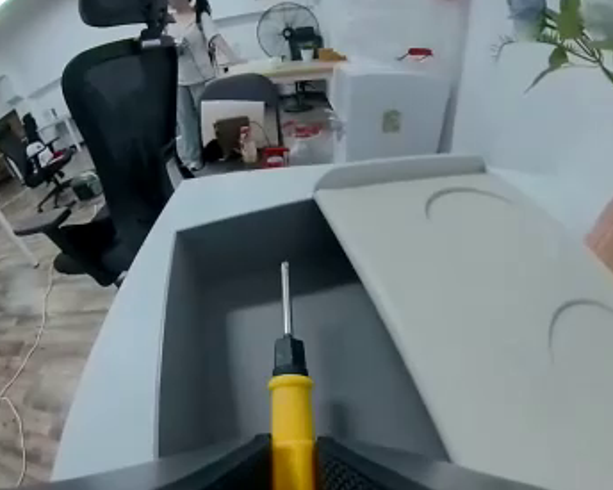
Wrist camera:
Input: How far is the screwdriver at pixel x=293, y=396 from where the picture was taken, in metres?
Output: About 0.100 meters.
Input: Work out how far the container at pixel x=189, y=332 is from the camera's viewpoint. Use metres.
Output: About 0.146 meters.
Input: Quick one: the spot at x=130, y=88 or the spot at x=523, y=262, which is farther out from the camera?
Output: The spot at x=130, y=88.
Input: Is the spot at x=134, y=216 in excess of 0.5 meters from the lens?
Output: Yes.
